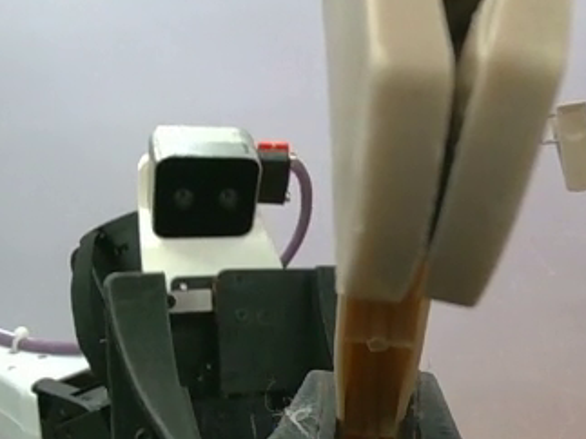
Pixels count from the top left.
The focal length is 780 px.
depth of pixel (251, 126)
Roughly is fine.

Roughly 79 centimeters from the viewpoint.

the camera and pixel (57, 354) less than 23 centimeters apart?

No.

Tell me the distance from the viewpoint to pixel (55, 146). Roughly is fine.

Estimated at 81 centimeters.

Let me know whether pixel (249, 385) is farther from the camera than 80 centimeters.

No.

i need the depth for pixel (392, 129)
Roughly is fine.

Depth: 7 centimeters.

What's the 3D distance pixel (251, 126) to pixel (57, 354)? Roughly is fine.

I get 36 centimeters.

